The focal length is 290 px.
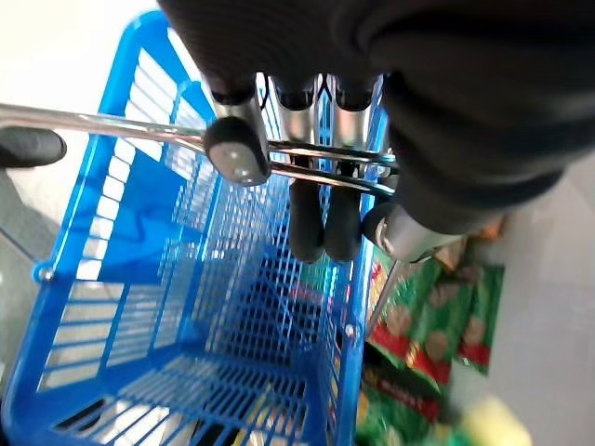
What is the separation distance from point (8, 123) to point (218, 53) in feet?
0.463

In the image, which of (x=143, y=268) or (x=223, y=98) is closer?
(x=223, y=98)

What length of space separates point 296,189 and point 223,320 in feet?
1.283

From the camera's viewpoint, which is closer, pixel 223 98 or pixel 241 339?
pixel 223 98

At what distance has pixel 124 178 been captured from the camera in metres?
0.285

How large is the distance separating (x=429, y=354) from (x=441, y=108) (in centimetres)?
62.7

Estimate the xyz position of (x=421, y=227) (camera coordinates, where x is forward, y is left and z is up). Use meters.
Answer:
(0.087, -0.035, 0.004)

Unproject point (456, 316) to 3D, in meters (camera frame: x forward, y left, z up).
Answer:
(0.602, -0.315, -0.158)

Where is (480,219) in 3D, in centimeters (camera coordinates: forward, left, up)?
(7.3, -4.4, 0.5)

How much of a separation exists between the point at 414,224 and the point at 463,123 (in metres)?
0.039

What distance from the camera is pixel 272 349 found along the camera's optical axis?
1.449 ft

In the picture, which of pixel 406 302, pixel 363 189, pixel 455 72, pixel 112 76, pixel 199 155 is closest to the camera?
pixel 455 72

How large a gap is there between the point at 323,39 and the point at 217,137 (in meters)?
0.048

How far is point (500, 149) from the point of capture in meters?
0.054

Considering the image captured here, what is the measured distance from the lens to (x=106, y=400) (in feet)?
0.901

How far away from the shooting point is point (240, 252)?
1.618 ft

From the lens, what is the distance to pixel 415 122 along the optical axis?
0.060 m

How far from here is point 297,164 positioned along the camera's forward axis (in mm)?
129

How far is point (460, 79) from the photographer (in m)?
0.049

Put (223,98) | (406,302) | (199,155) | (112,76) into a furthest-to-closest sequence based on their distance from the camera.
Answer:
(406,302) → (199,155) → (112,76) → (223,98)

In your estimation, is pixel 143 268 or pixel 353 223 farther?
pixel 143 268

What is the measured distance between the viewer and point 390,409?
1.812 feet

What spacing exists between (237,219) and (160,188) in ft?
0.561
